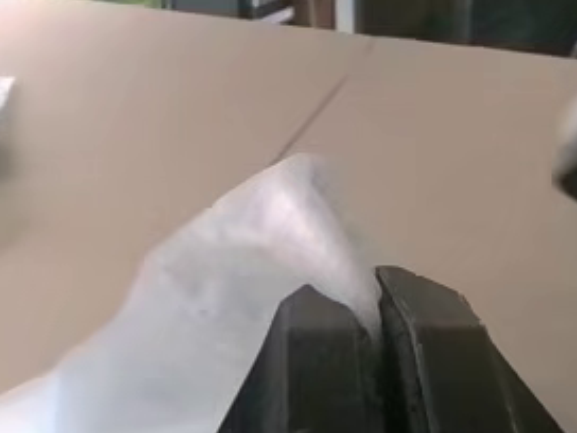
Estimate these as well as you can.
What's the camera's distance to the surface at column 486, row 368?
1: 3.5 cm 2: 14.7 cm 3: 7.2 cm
3
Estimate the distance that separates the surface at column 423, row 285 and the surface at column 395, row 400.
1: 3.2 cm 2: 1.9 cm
2
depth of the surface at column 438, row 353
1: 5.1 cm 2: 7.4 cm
2
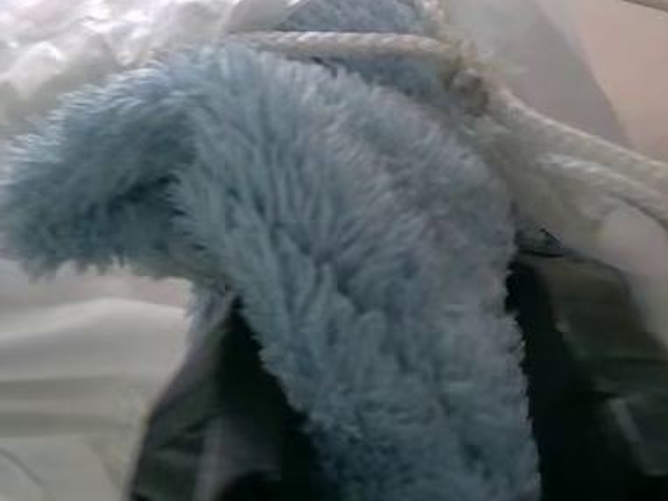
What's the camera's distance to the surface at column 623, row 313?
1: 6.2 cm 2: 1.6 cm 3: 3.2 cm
1
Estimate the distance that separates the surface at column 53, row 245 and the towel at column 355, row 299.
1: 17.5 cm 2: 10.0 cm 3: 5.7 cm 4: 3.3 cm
4
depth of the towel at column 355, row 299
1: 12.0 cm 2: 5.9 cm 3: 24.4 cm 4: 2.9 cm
2
